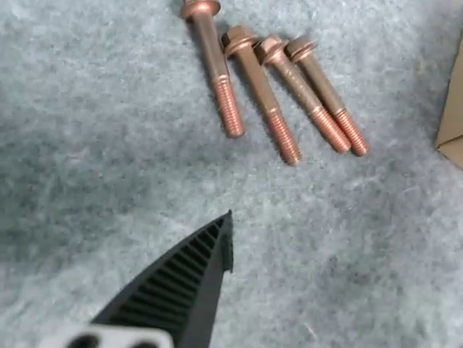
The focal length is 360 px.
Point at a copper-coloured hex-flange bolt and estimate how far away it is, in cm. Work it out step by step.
Pixel: (298, 49)
Edges: (294, 39), (369, 149)
Apparent size = √((369 − 294)² + (149 − 39)²) = 133 px
Actual size ≈ 7.5 cm
Depth = focal length × actual size / apparent size = 360 × 7.5 / 133 = 20.3 cm
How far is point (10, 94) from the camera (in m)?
0.147
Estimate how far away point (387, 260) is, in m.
0.199
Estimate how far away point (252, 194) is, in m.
0.178
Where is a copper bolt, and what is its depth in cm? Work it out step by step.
Pixel: (270, 53)
Edges: (263, 41), (351, 144)
Apparent size = √((351 − 263)² + (144 − 41)²) = 135 px
Actual size ≈ 7.4 cm
Depth = focal length × actual size / apparent size = 360 × 7.4 / 135 = 19.7 cm
